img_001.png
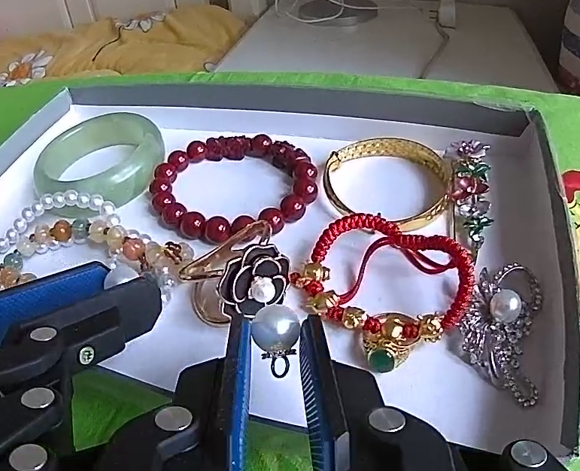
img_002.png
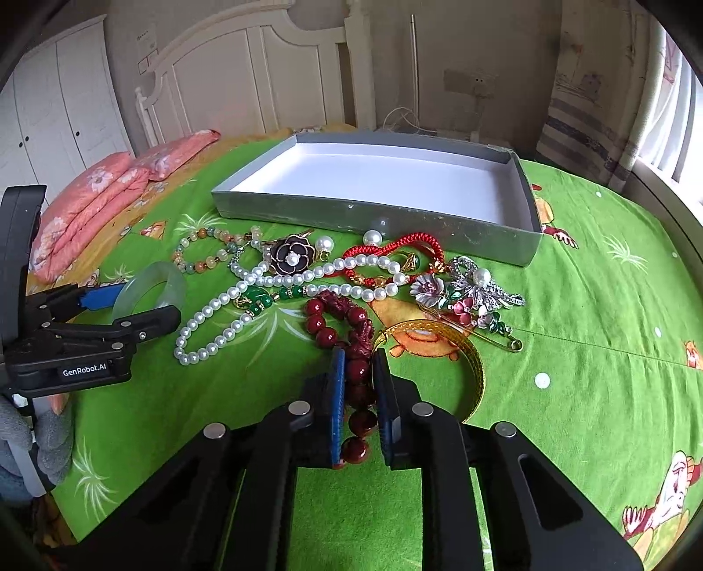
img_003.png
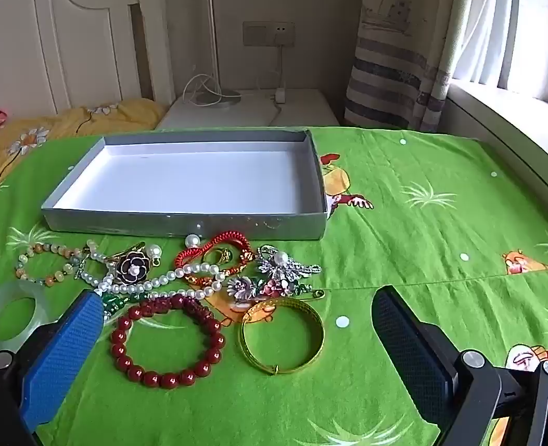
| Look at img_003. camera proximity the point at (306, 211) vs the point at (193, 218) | the point at (193, 218) |
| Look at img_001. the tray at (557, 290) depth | 14.3 cm |
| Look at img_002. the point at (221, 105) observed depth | 99.7 cm |
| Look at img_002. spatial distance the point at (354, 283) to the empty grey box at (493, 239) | 9.9 cm |
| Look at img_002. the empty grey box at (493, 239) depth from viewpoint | 16.4 cm |
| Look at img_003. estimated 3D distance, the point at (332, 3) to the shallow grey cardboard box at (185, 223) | 100.9 cm |
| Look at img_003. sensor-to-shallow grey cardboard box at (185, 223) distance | 28.2 cm |
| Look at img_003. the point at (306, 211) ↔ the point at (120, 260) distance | 18.3 cm |
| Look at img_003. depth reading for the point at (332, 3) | 89.9 cm |
